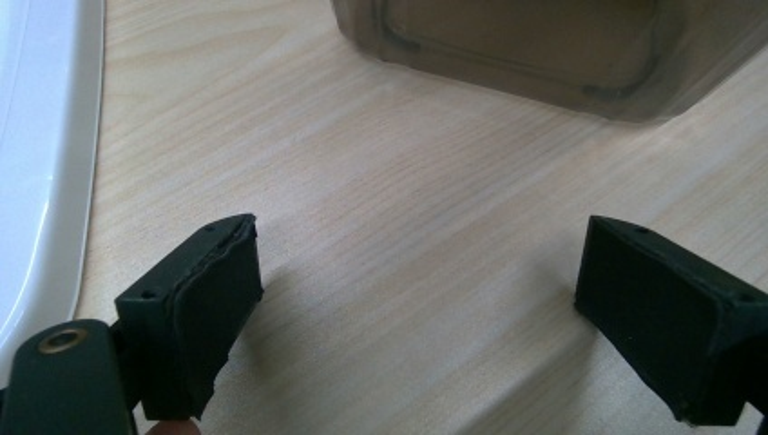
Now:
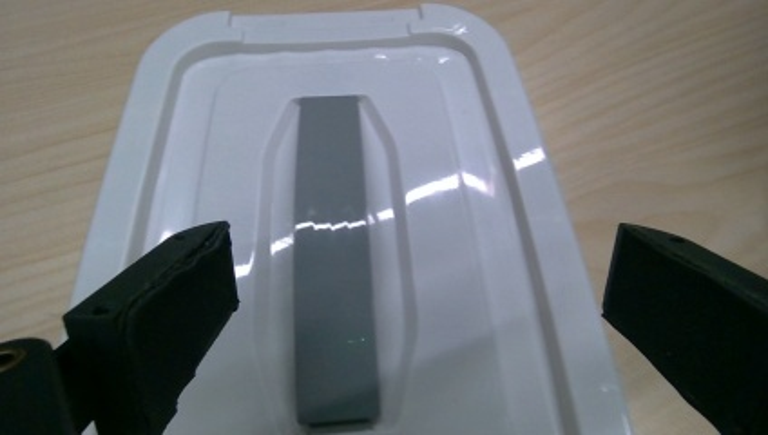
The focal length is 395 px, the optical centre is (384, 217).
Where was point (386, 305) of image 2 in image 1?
out of view
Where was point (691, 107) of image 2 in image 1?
out of view
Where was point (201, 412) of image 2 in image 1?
out of view
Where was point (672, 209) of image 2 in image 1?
[240, 29]
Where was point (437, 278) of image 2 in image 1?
out of view
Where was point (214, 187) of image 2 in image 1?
out of view
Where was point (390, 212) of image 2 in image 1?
out of view
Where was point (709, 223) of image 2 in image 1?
[274, 35]
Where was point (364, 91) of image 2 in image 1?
out of view
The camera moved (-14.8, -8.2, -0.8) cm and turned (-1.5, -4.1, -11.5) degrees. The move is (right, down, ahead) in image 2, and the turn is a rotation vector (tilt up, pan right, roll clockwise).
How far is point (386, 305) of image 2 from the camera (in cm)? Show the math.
Match in image 1: out of view, so can't triangulate
Depth: about 14.2 cm
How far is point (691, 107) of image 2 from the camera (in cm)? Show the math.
Match in image 1: out of view, so can't triangulate
Depth: about 18.4 cm
